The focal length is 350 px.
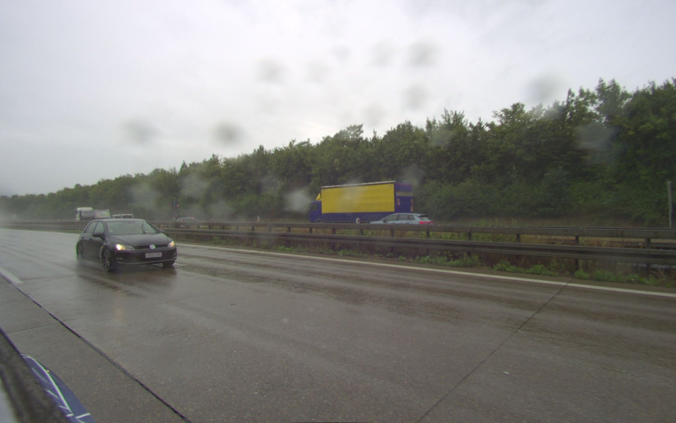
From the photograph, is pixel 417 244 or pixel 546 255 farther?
pixel 417 244

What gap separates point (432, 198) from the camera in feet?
85.7

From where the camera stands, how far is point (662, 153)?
1068 inches

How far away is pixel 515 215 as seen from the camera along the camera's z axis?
31856 millimetres

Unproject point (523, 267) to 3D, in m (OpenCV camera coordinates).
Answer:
(4.89, 1.42, 9.02)

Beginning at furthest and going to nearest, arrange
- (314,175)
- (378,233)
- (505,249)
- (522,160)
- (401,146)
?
(314,175), (401,146), (522,160), (378,233), (505,249)

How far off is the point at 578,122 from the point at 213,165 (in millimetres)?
64452

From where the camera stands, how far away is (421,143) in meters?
40.6

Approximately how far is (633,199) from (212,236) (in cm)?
3072

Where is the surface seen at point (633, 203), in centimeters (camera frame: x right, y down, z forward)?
(2274, -46, 2658)

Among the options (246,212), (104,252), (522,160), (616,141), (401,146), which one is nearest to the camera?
(104,252)

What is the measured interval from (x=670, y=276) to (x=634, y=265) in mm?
632

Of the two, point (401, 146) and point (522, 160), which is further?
point (401, 146)

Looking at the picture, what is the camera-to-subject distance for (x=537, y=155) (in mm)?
34562

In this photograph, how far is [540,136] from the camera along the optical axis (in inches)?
1355

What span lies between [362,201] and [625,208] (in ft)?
66.7

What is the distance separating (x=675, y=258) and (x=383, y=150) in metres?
39.9

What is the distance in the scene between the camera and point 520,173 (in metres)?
34.4

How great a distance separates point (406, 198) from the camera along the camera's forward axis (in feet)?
82.4

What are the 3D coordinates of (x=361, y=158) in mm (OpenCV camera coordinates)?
(3619, -6443, 44938)

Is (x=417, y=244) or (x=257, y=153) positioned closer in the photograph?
(x=417, y=244)

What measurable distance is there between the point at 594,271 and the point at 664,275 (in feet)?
4.40

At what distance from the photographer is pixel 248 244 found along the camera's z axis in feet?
55.5
